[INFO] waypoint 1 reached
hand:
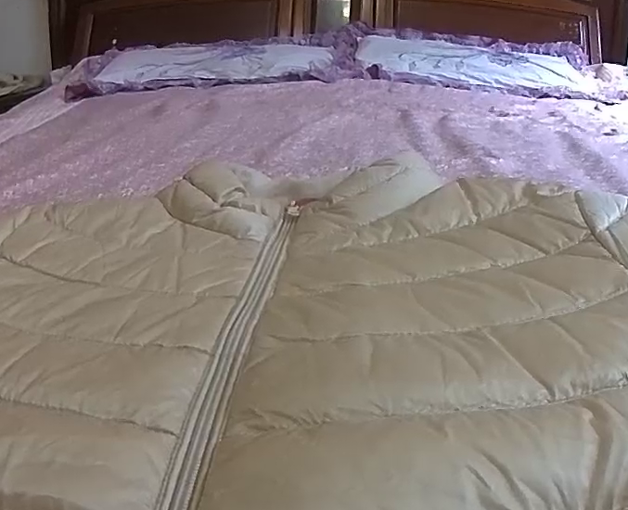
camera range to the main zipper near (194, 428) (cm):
18.2
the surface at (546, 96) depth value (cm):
132.5
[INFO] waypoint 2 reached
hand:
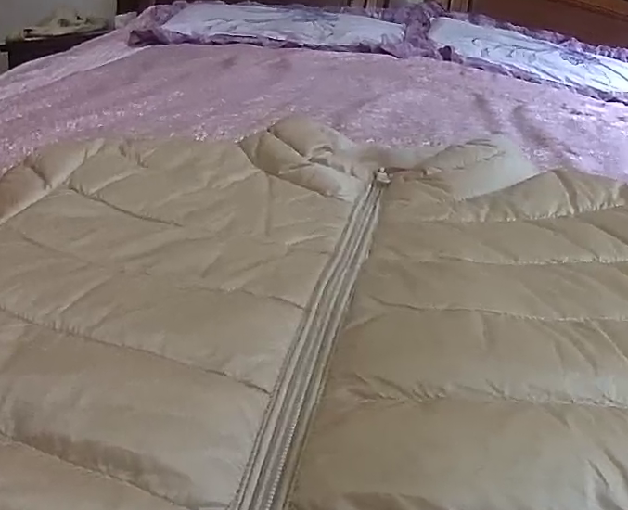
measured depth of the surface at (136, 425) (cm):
14.5
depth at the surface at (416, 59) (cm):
119.4
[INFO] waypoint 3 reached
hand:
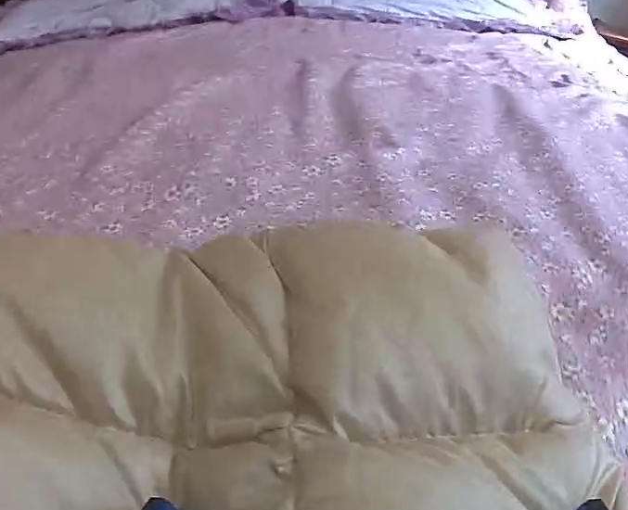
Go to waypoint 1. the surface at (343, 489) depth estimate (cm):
14.7
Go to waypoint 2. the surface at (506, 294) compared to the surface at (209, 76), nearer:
surface at (506, 294)
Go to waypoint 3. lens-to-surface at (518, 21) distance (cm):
119.7
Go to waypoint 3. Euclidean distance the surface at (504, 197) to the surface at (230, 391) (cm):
29.1
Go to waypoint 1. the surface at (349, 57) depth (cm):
149.7
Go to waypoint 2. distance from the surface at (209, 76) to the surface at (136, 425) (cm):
74.8
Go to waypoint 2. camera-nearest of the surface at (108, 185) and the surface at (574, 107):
surface at (108, 185)
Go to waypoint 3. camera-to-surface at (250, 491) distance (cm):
11.4
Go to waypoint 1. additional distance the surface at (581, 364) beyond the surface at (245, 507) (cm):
4.2
